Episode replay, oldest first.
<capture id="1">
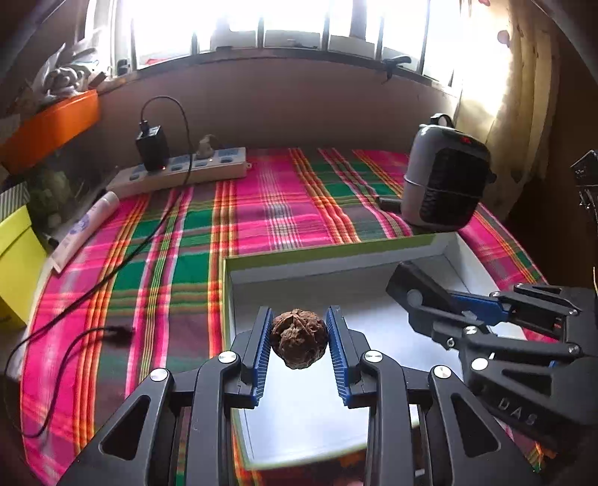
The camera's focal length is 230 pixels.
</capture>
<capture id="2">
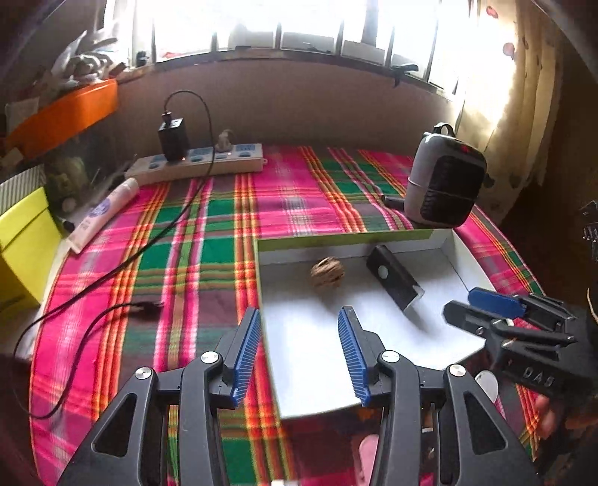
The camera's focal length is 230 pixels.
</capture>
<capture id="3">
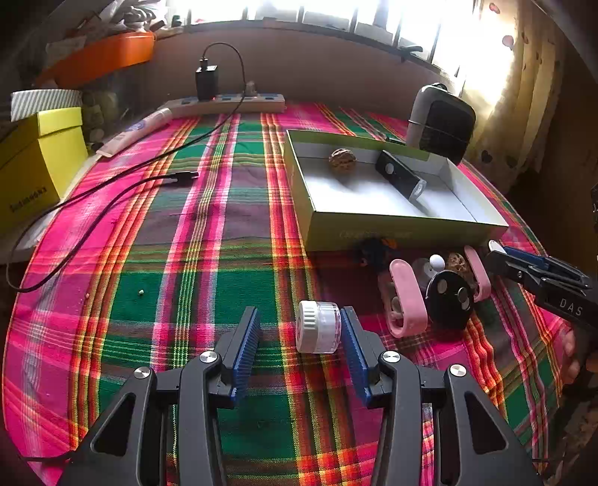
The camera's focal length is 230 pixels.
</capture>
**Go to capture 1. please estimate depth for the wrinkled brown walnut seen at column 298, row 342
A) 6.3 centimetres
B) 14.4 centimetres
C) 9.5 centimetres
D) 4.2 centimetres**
C

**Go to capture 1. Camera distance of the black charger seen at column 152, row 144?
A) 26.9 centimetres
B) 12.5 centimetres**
A

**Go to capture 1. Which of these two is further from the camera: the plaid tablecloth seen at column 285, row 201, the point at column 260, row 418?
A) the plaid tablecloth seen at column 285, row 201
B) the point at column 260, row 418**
A

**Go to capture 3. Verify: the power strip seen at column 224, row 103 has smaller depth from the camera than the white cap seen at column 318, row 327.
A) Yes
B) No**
B

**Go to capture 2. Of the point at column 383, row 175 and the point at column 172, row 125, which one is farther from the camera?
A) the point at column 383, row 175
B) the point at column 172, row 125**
A

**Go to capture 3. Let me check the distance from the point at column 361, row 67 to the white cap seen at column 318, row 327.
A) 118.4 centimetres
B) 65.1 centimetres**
B

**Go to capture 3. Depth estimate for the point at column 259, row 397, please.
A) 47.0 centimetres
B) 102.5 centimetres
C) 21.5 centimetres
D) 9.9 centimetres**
D

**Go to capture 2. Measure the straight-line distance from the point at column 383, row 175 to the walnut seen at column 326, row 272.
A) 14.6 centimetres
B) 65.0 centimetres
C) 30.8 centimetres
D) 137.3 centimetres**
C

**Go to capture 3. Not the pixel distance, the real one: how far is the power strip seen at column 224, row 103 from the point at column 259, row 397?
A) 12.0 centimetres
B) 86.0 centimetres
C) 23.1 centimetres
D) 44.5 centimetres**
D

